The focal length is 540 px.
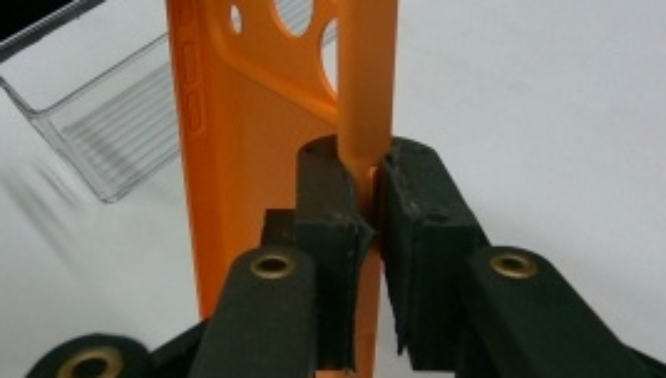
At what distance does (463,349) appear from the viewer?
0.07 meters

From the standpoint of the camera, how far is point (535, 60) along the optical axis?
1.060 feet

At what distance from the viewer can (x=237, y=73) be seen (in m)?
0.13

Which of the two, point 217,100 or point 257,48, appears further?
point 217,100

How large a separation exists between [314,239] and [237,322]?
0.057 ft

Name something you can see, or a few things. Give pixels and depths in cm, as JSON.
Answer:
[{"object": "case", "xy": [252, 123], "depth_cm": 13.8}]

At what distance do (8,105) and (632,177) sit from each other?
0.42 m

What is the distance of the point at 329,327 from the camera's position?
0.08m

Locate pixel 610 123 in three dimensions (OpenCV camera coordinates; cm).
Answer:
(14.3, -3.4, 28.1)

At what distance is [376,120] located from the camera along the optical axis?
8.5 cm

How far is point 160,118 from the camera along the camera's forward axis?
13.92 inches

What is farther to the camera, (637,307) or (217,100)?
(637,307)

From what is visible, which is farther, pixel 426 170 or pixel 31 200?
pixel 31 200

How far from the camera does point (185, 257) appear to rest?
0.28 meters

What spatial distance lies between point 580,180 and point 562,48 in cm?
10.5

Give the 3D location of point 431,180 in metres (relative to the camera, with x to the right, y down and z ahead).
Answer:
(0.015, -0.001, 0.084)

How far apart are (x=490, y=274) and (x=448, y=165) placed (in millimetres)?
220

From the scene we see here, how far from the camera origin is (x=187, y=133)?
149mm
